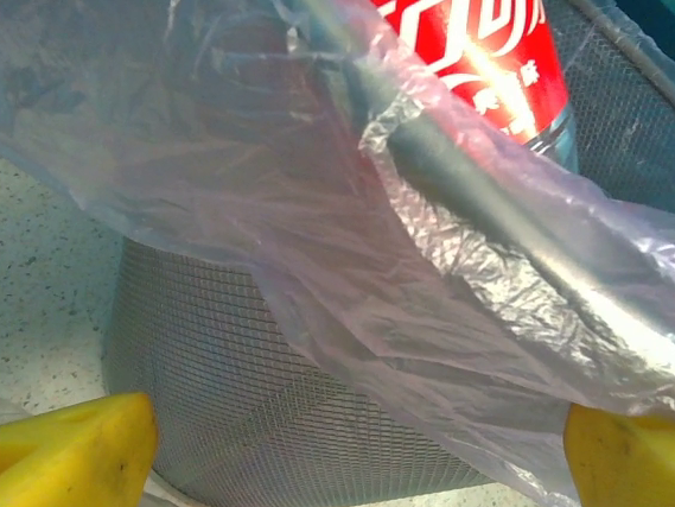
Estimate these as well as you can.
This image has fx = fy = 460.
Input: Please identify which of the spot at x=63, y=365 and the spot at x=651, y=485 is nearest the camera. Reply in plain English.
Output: the spot at x=651, y=485
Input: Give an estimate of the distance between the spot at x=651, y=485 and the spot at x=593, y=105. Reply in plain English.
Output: It comes to 240 mm.
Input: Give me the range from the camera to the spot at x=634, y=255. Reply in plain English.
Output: Roughly 66 mm from the viewpoint.
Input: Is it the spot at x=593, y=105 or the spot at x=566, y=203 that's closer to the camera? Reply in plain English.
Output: The spot at x=566, y=203 is in front.
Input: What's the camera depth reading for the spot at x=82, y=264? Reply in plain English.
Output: The depth is 317 mm.
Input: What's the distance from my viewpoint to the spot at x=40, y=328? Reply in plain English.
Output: It's about 283 mm away.
